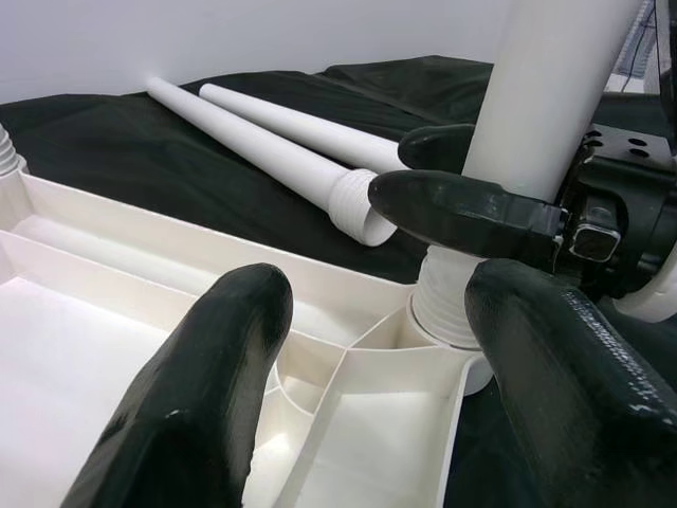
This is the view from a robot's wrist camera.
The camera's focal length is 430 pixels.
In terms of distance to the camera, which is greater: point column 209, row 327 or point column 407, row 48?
point column 407, row 48
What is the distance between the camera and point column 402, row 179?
about 15.0 cm
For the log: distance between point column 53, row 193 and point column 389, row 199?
about 28.8 cm
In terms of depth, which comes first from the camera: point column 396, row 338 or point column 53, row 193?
point column 396, row 338
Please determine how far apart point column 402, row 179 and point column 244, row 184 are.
about 33.0 cm
